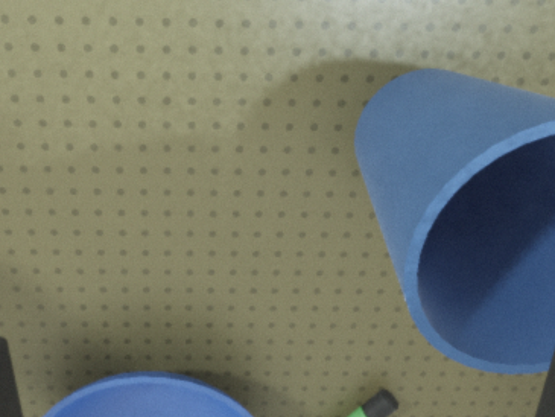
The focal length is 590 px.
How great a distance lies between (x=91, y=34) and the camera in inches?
7.44

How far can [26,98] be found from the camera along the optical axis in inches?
7.67

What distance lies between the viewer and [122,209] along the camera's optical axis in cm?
21.8

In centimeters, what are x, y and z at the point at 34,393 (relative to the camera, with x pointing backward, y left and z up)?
(-25.1, 10.8, -8.3)

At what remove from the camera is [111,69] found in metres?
0.20

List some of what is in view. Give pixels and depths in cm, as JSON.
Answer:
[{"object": "cup", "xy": [520, 215], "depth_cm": 19.7}]

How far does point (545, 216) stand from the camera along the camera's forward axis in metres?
0.19

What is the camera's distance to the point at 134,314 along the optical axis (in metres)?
0.24

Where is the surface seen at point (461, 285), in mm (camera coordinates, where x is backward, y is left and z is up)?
(-182, -54, -23)

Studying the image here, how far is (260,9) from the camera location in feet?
0.64

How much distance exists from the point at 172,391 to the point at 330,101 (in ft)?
0.46

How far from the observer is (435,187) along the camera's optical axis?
5.31 inches
